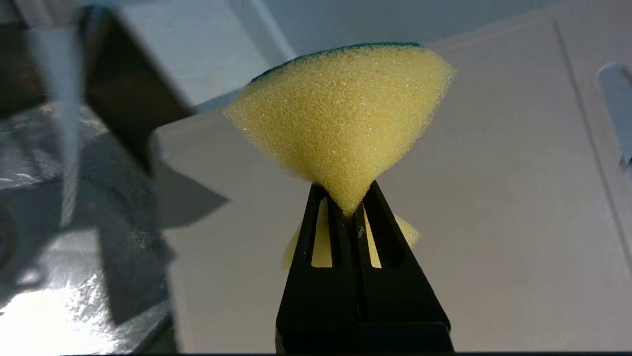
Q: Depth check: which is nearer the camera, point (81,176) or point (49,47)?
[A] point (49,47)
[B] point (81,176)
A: A
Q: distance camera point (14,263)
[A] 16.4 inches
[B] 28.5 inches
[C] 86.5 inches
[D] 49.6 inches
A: A
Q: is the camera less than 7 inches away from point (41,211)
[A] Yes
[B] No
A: B
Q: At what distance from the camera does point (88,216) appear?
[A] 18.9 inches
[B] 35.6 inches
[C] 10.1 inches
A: A
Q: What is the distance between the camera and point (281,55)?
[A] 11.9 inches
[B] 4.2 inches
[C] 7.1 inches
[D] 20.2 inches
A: D
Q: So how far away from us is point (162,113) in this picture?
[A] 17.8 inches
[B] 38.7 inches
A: A
